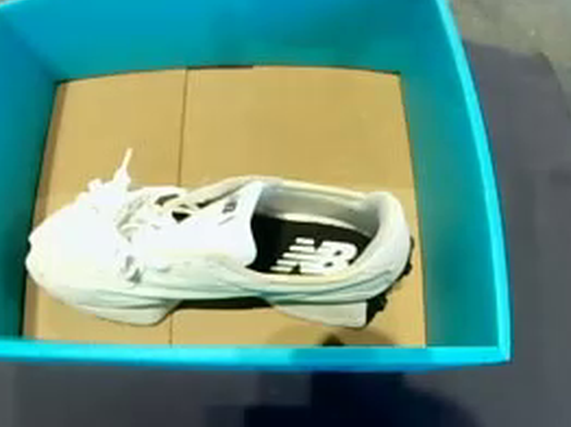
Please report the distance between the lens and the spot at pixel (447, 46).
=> 309 millimeters.
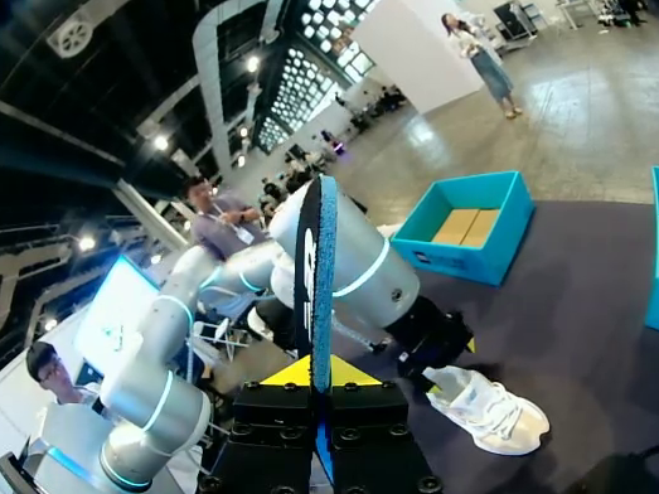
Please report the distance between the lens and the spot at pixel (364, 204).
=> 4207 millimeters.
